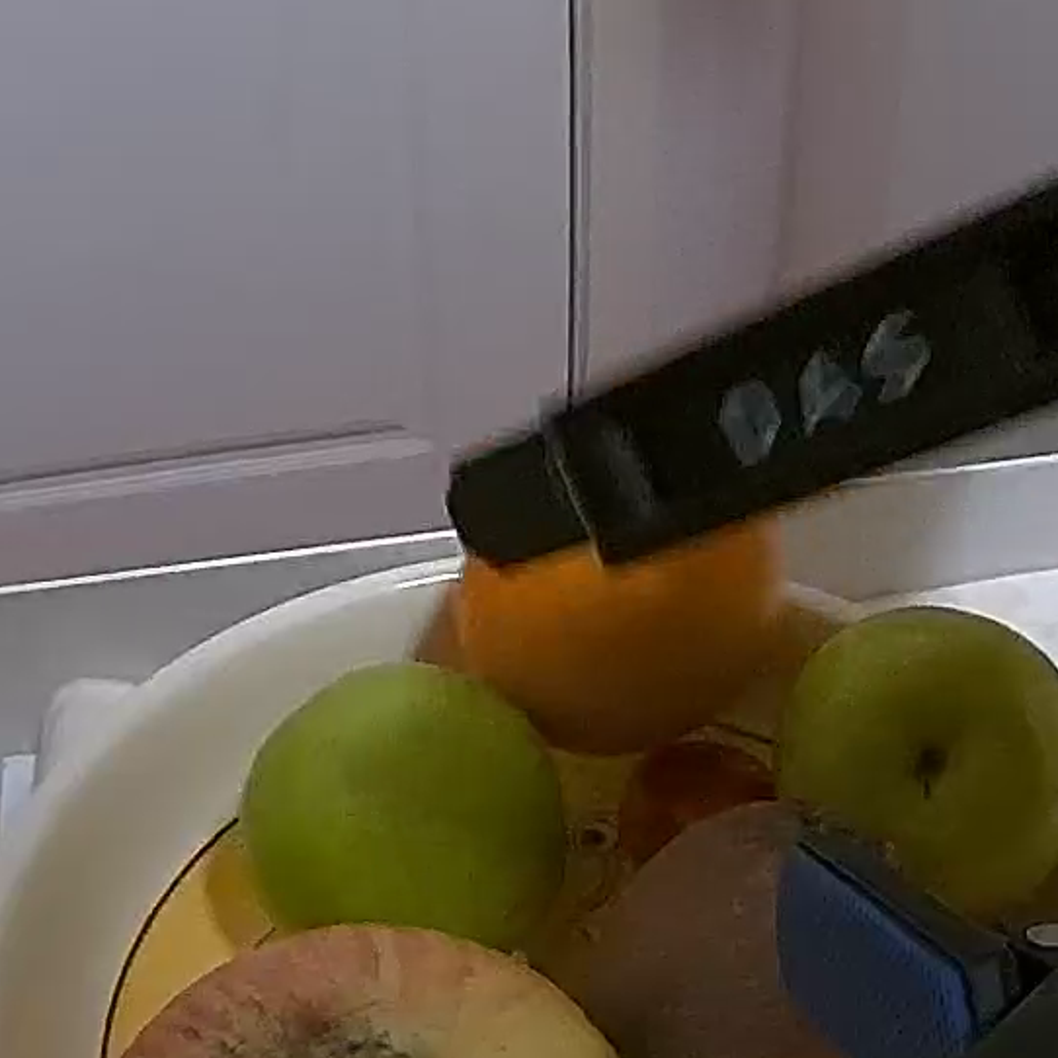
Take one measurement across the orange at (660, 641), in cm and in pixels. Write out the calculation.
Physical span ≈ 5.5 cm
Endpoints: (465, 667), (775, 627)
Apparent span = √((775 - 465)² + (667 - 627)²) = 313 px
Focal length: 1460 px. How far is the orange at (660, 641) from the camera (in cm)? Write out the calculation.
Distance = focal length × physical span / apparent span = 1460 × 5.5 / 313 = 25.7 cm
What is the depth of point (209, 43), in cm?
110.1
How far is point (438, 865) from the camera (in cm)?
22.2
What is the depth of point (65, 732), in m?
0.284
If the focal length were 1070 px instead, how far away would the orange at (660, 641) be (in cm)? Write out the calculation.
Distance = focal length × physical span / apparent span = 1070 × 5.5 / 313 = 18.8 cm
